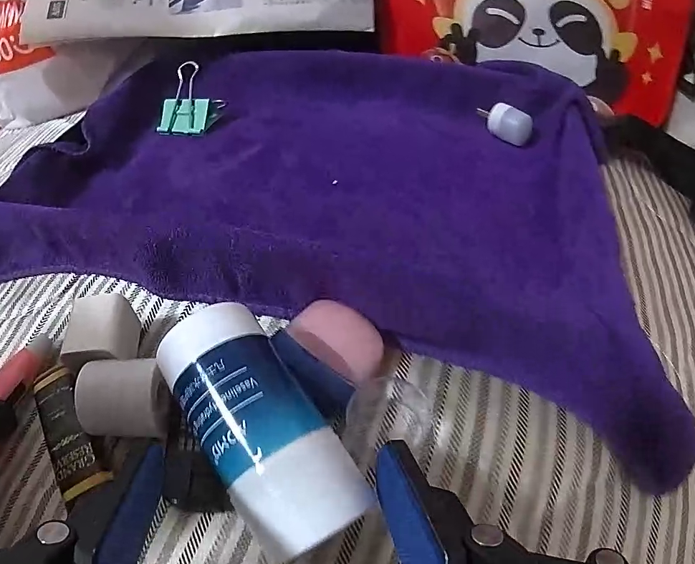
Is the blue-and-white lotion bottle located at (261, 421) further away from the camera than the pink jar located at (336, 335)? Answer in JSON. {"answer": false}
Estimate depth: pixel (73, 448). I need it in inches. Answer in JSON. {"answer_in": 5}
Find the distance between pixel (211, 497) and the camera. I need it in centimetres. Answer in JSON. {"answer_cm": 12}
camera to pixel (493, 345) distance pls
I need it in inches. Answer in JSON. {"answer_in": 6}
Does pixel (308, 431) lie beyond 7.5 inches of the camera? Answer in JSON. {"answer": false}
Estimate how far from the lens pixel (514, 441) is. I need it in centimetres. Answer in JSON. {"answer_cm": 14}
